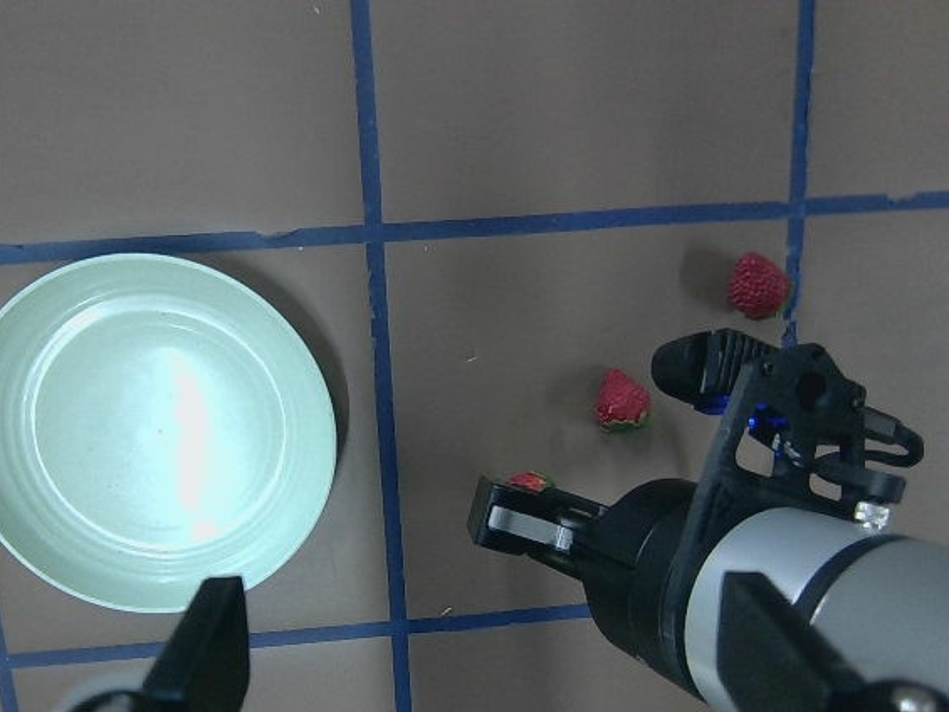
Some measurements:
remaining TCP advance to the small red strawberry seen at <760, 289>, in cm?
approx. 28.5 cm
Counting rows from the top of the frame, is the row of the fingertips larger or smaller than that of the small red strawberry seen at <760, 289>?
larger
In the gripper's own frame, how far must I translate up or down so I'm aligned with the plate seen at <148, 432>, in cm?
down 3.7 cm
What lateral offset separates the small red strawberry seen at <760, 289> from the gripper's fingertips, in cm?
right 16.4 cm
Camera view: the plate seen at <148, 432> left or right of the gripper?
left
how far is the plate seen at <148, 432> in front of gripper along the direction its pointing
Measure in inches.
approx. 10.9 in
